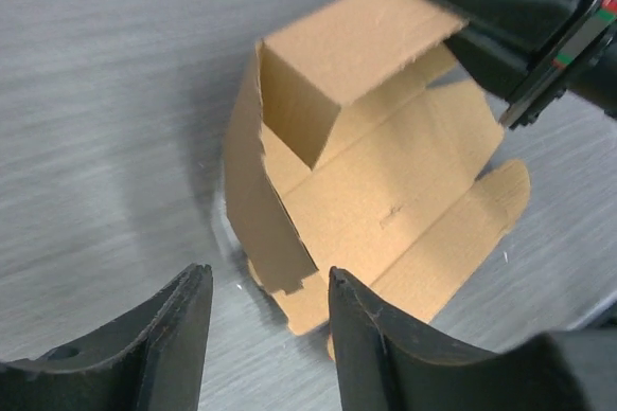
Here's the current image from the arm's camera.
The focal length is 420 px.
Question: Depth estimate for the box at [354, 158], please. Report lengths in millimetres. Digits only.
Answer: 301

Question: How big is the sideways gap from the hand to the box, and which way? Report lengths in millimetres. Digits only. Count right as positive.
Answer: 59

